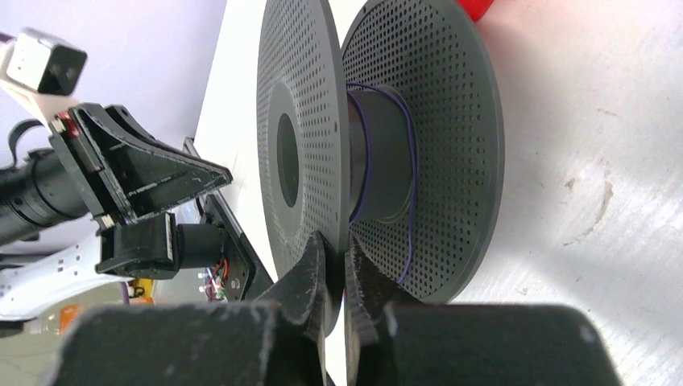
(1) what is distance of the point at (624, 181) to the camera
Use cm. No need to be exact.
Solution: 15 cm.
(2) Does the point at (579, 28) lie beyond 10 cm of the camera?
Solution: Yes.
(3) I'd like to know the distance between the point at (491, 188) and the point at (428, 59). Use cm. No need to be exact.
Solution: 8 cm.
